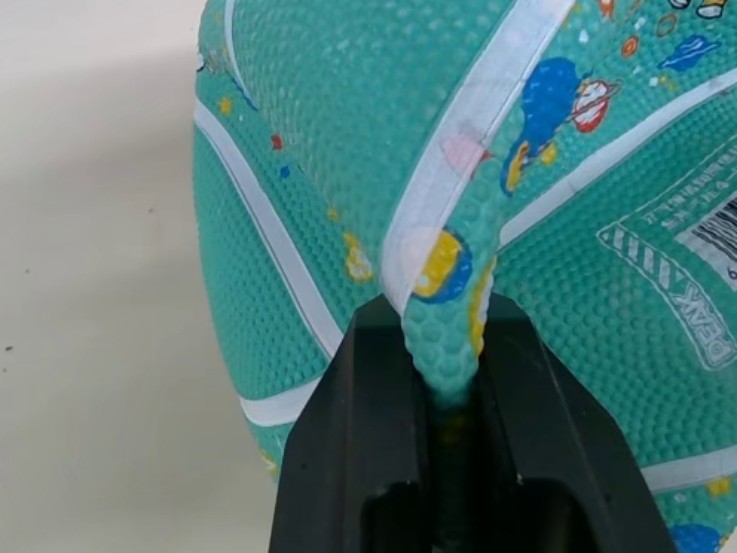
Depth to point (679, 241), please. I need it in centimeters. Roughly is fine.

Point (679, 241) appears at a camera distance of 12 centimeters.

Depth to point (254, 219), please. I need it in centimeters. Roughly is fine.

Point (254, 219) appears at a camera distance of 13 centimeters.

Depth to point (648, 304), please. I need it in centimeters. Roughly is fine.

Point (648, 304) appears at a camera distance of 11 centimeters.

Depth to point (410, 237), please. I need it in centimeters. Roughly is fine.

Point (410, 237) appears at a camera distance of 7 centimeters.

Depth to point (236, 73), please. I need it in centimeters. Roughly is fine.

Point (236, 73) appears at a camera distance of 11 centimeters.

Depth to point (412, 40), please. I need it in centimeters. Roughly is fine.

Point (412, 40) appears at a camera distance of 8 centimeters.

